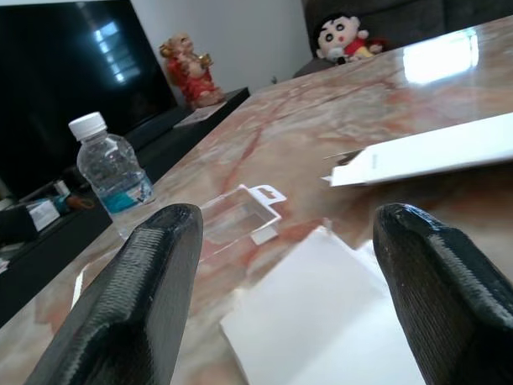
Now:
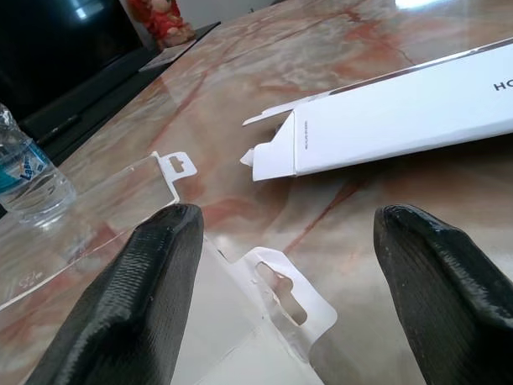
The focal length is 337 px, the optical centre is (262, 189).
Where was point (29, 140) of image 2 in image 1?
[143, 172]
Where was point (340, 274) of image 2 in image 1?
hidden
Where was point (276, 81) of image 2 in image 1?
[332, 134]
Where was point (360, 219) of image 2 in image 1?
hidden
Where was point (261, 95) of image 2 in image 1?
[321, 144]
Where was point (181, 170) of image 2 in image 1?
[273, 197]
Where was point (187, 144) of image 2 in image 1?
[263, 181]
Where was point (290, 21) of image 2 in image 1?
[330, 87]
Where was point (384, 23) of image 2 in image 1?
[419, 91]
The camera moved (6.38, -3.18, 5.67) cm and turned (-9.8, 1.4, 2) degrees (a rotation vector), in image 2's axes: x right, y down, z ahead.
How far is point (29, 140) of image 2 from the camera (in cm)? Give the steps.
Same point in image 1: (143, 172)
Lens distortion: small
With the camera's turn undone = (143, 172) rotated by (9.8, -1.4, -2) degrees = (129, 117)
Shift in x = 129 - 29 = 100 px
Pixels from centre = 129 - 262 = -133 px
Depth = (focal length × move right - pixels from centre × move ahead) / shift = (337 × 6.38 - (-133) × 5.67) / 100 = (2150.06 - (-754.11)) / 100 = 2904.17 / 100 = 29.0 cm
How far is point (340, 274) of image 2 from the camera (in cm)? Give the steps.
Same point in image 1: hidden, so can't triangulate
Depth ≈ 15.3 cm
